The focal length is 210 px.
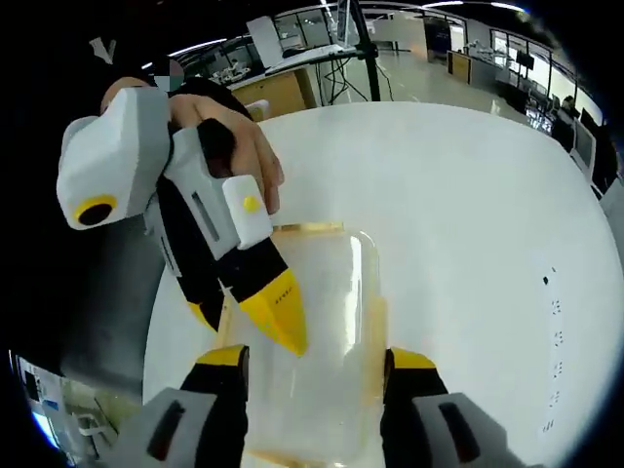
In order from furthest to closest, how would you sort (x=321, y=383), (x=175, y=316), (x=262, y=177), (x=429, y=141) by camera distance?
(x=429, y=141) → (x=175, y=316) → (x=321, y=383) → (x=262, y=177)

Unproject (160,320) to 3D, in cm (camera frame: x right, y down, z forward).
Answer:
(-23.2, 10.7, 23.4)

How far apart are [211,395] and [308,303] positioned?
15.1 centimetres

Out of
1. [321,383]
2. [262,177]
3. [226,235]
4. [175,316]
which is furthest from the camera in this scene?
[175,316]

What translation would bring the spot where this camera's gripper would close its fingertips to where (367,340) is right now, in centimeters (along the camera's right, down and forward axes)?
(3.7, 2.8, 4.3)

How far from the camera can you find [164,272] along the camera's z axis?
27.9 centimetres

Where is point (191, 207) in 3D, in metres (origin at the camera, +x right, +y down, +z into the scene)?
(-0.055, -0.019, 0.080)

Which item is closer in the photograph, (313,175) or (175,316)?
(175,316)

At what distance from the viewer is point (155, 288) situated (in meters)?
0.276

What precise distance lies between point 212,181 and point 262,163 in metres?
0.044

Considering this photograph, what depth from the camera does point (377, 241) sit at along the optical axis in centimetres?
22.0

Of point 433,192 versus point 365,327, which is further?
point 433,192

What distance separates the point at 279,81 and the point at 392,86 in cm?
226.0

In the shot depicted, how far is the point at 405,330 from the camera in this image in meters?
0.167

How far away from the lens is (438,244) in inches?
7.86

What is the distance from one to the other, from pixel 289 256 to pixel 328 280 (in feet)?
0.178

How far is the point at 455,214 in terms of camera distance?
21.2cm

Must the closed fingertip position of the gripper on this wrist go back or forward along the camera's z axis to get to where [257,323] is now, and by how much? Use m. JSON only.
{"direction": "back", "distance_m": 0.035}

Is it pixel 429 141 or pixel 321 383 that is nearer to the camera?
pixel 321 383

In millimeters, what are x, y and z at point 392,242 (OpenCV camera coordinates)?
(87, -8, 215)

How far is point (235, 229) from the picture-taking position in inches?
3.09

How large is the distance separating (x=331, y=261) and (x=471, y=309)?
0.525 feet

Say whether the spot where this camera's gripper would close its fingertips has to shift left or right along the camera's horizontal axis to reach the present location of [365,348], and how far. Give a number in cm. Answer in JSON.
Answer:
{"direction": "right", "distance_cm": 3.5}

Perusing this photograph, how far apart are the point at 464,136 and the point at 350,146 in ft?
0.835

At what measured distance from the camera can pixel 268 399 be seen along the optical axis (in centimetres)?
15.9

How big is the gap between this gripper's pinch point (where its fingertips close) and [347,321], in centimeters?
6.2

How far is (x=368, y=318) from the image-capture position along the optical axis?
0.593 ft
